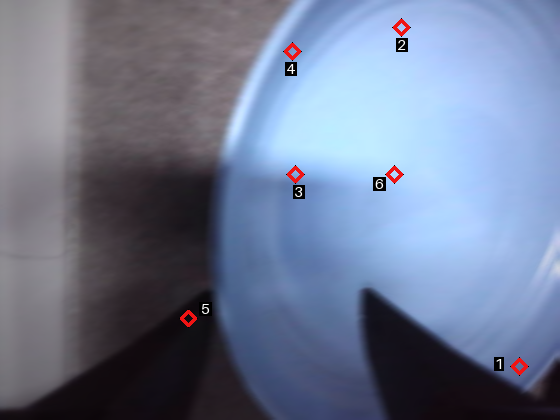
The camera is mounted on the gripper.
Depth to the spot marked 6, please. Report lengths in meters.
approx. 0.147m
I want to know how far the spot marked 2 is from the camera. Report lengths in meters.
approx. 0.132m
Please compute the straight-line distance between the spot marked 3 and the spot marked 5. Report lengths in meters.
approx. 0.056m
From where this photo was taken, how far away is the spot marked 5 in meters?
approx. 0.102m
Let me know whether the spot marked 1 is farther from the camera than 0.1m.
yes
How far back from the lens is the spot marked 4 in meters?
approx. 0.118m
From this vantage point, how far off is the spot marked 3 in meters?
approx. 0.129m
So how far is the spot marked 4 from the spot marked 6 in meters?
approx. 0.059m
